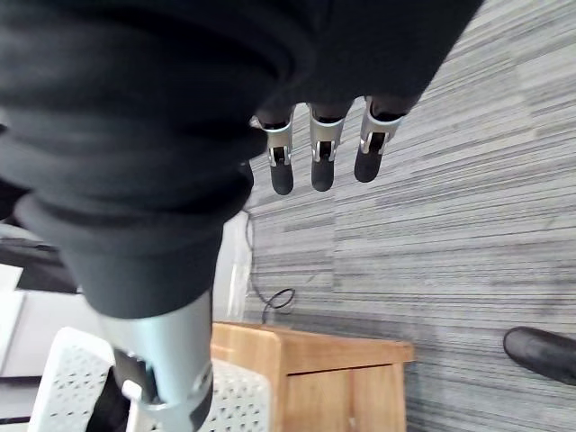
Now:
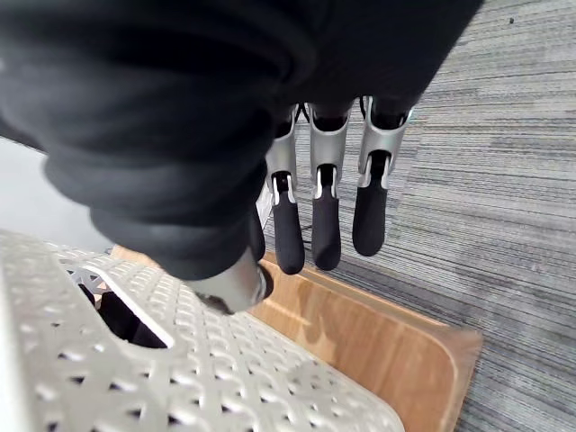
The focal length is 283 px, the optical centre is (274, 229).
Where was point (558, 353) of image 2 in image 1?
[462, 341]
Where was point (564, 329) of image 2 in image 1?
[459, 322]
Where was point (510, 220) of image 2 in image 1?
[403, 252]
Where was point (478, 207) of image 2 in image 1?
[382, 249]
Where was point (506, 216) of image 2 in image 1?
[400, 250]
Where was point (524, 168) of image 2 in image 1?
[400, 215]
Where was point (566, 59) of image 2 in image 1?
[404, 138]
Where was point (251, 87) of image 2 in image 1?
on the gripper
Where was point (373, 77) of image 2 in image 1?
on the gripper
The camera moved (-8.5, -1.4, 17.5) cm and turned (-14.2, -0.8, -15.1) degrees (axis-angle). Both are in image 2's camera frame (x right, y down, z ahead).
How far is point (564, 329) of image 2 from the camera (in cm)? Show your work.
Same point in image 1: (459, 322)
Lens distortion: small
With the camera's turn undone = (459, 322) rotated by (14.2, 0.8, 15.1) degrees = (432, 292)
Parallax in x = 432 - 564 = -132 px
Pixels from centre = 432 - 274 = 158 px
Depth = (focal length * move right - pixels from centre * move ahead) / parallax = (283 * (-8.5) - 158 * 17.5) / (-132) = (-2405.5 - 2765) / (-132) = -5170.5 / (-132) = 39.2 cm
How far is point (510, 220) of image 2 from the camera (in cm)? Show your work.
Same point in image 1: (403, 252)
Lens distortion: small
With the camera's turn undone = (403, 252) rotated by (14.2, 0.8, 15.1) degrees = (406, 216)
Parallax in x = 406 - 510 = -104 px
Pixels from centre = 406 - 274 = 132 px
Depth = (focal length * move right - pixels from centre * move ahead) / parallax = (283 * (-8.5) - 132 * 17.5) / (-104) = (-2405.5 - 2310) / (-104) = -4715.5 / (-104) = 45.3 cm
